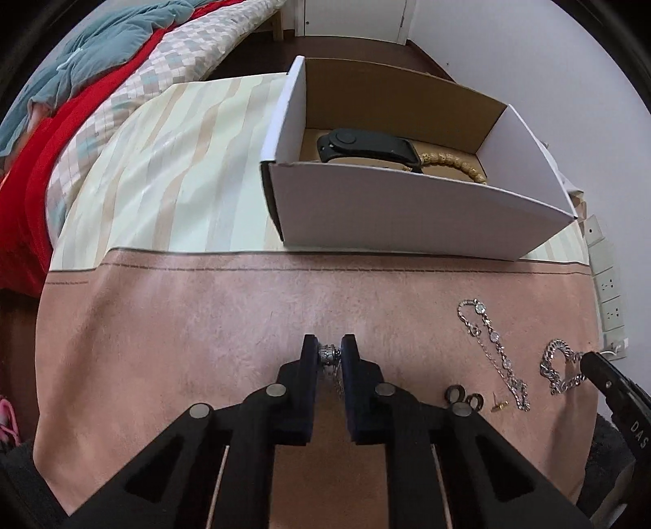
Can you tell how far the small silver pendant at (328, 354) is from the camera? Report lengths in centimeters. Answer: It's 12.7cm away.
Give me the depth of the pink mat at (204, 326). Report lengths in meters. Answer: It's roughly 0.130m from the lens.
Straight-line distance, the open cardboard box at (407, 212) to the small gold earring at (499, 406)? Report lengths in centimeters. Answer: That's roughly 14.1cm.
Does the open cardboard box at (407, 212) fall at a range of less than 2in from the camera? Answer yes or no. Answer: No
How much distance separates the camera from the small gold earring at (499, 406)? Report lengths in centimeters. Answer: About 12.1cm.
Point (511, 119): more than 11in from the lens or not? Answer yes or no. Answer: No
